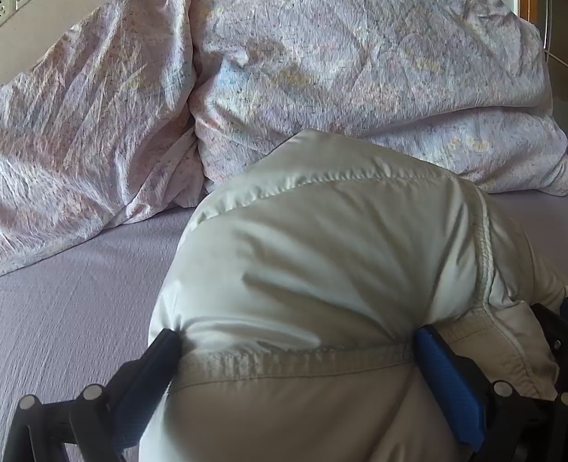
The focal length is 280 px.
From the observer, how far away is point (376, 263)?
0.104 meters

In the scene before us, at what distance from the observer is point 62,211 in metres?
0.271

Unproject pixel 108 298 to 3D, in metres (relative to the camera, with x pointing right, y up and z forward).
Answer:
(-0.166, -0.059, 0.220)

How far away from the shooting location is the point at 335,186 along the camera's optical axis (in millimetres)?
118

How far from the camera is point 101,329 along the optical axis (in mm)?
193

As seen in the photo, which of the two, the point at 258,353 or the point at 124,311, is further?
the point at 124,311

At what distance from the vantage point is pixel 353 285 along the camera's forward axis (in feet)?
0.331

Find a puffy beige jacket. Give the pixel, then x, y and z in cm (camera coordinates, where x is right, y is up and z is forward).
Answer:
[323,278], at (1.5, -1.7, 10.1)

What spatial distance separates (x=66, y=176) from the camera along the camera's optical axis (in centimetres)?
24.6

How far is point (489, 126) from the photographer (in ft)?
0.887

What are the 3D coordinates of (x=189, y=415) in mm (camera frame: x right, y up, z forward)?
(-35, -64, 80)

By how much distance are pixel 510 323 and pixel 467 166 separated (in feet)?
0.812

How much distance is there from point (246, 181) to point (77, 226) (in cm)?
28.8

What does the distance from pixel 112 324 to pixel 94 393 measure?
166 millimetres

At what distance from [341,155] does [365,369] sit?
94mm

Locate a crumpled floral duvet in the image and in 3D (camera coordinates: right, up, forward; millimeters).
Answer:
(345,74), at (61, 164, 254)

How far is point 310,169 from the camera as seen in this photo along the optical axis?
0.408ft

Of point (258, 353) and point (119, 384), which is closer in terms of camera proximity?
point (119, 384)

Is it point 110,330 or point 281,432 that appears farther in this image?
point 110,330

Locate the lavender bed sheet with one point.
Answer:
(52, 288)
